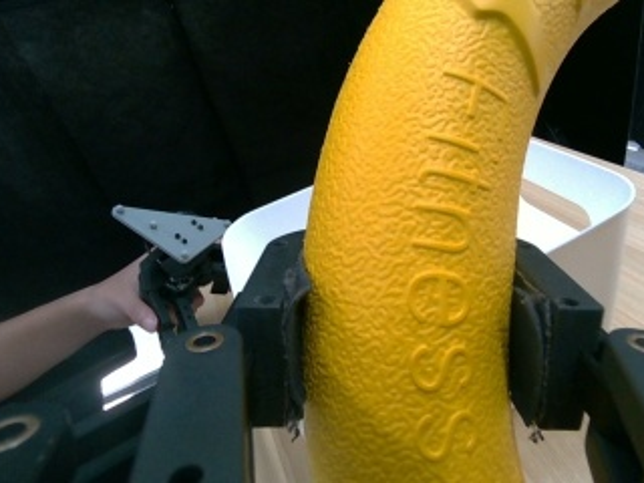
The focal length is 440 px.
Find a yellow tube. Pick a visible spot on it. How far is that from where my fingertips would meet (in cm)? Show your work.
Where the fingertips would meet: pixel (396, 266), depth ≈ 11.2 cm
Yellow tube: pixel (411, 236), depth ≈ 7.4 cm
Forward = object depth − fingertip depth = 7.4 − 11.2 = -3.8 cm
Right of the fingertips ≈ 0.0 cm
Down from the fingertips ≈ -0.7 cm
Total distance = √(forward² + right² + down²) = √((-3.8)² + 0.0² + (-0.7)²) = 3.9 cm
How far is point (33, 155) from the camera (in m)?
1.103
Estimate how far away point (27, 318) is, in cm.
44.7
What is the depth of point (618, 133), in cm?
140.8
